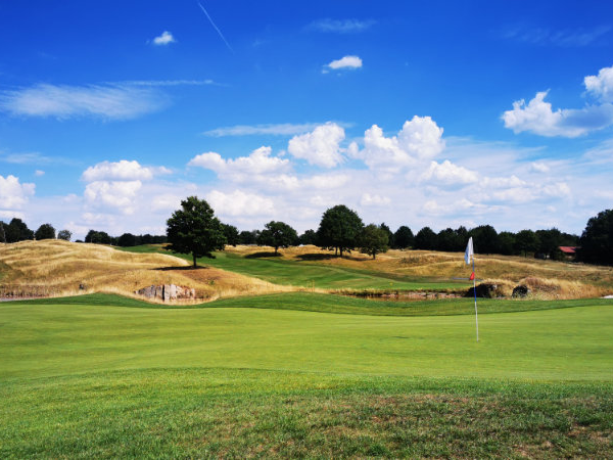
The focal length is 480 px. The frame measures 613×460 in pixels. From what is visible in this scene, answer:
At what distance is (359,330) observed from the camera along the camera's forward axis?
18.6 metres

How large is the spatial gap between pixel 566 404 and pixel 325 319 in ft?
60.4

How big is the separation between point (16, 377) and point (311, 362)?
293 inches

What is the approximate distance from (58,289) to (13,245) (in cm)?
3430

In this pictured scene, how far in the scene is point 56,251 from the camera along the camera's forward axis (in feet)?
225

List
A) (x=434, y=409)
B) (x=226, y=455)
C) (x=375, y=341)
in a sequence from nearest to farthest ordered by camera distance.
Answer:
(x=226, y=455), (x=434, y=409), (x=375, y=341)

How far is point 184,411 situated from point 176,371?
389cm

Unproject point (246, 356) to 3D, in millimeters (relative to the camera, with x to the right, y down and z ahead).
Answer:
(-1678, 3540, 13266)

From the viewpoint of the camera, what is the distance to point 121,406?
8.08m

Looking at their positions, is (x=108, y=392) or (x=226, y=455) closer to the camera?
(x=226, y=455)

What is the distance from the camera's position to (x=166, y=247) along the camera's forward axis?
53.4m

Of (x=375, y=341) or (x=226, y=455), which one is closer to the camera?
(x=226, y=455)

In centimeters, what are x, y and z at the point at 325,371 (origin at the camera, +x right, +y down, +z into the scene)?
(42, 320, 1075)

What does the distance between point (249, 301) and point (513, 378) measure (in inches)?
1027

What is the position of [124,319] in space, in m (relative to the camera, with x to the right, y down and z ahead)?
(-8.67, 4.26, 22.37)

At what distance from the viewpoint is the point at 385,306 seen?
35.2m

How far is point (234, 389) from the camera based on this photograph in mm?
9023

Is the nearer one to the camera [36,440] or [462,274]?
[36,440]

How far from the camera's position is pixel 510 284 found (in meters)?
41.2

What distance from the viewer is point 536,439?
5481 millimetres

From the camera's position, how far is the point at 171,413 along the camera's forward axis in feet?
24.4

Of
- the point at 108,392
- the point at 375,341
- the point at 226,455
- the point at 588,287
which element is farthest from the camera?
the point at 588,287

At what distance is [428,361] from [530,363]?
2323mm
